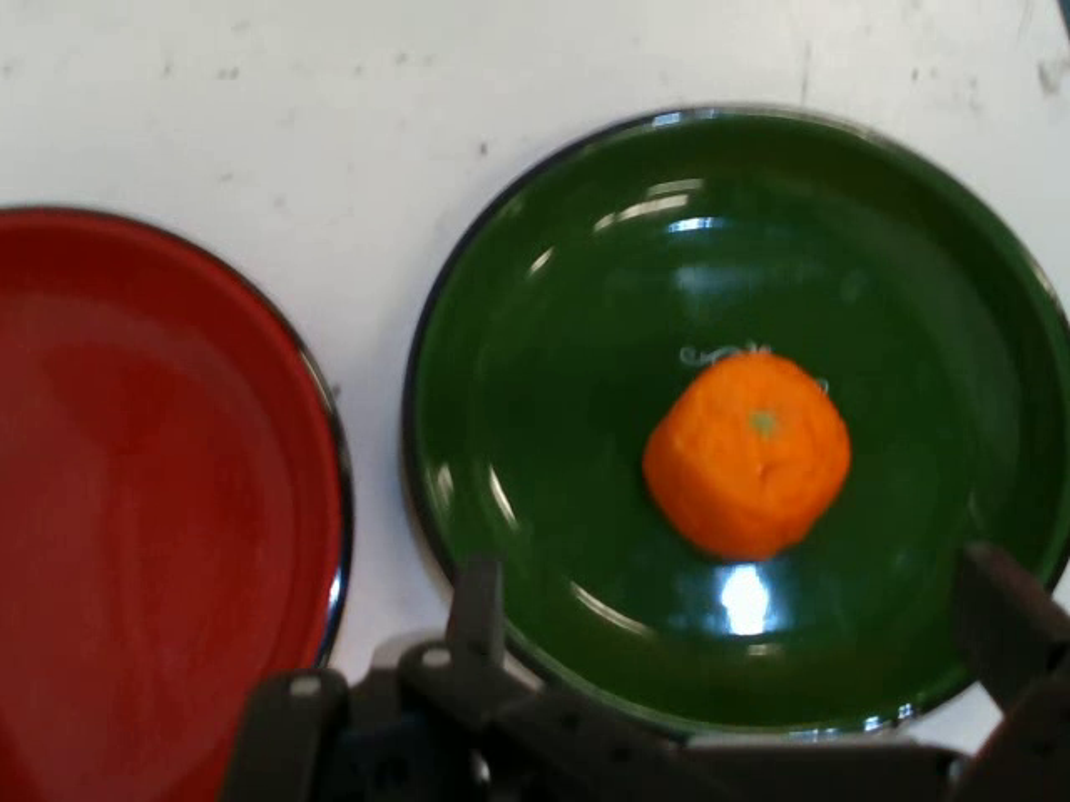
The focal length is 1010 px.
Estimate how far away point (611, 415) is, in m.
0.37
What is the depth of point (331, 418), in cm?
33.6
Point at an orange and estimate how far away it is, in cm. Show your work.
Pixel: (748, 451)
Edges: (685, 538), (811, 378)
Size in the image = sqrt((811 - 685)**2 + (538 - 378)**2) = 204 px
True size ~ 6.7 cm
Distance = focal length * true size / size in the image = 1010 * 6.7 / 204 = 33.2 cm
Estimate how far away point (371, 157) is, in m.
0.41
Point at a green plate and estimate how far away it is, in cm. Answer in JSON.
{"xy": [550, 336], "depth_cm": 37.6}
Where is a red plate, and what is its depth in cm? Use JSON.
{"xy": [149, 502], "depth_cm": 36.1}
